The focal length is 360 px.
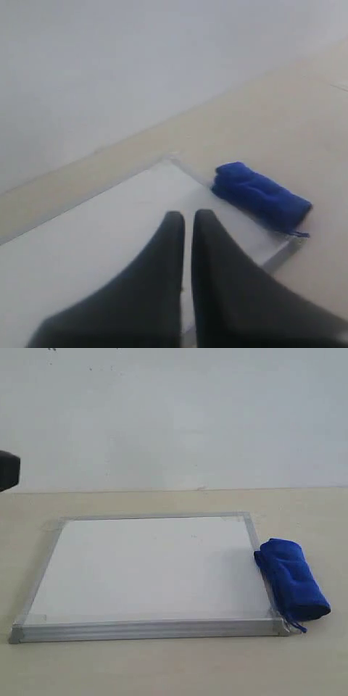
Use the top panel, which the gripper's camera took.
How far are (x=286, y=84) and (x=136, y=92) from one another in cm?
41.6

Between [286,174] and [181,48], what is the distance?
324 millimetres

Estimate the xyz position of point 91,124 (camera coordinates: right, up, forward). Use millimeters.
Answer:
(-154, 93, 670)

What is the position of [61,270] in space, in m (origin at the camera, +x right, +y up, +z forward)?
(-0.157, -0.135, 0.518)

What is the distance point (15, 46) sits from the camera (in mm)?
511

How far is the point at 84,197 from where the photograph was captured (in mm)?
633

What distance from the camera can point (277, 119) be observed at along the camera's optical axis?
0.774m

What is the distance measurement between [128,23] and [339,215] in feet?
1.534

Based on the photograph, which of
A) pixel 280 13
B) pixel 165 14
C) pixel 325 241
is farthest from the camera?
pixel 280 13

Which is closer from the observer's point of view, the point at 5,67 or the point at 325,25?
the point at 5,67

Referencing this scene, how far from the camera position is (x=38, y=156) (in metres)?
0.639

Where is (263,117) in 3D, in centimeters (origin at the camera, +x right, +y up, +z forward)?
(20.1, 12.7, 78.7)

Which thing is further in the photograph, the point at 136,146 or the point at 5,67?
the point at 136,146

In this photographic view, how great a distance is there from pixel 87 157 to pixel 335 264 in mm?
469

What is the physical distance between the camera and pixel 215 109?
83.0 centimetres

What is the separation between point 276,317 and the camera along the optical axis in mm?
62

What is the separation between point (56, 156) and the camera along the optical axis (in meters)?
0.661

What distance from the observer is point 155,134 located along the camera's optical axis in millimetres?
771

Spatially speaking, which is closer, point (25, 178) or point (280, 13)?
point (25, 178)

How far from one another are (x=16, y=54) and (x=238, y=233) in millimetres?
416

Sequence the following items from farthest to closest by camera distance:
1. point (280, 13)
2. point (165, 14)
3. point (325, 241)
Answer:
point (280, 13) → point (165, 14) → point (325, 241)

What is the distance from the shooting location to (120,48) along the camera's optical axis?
62.2 cm

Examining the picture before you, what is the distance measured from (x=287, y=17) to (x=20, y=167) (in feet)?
2.333
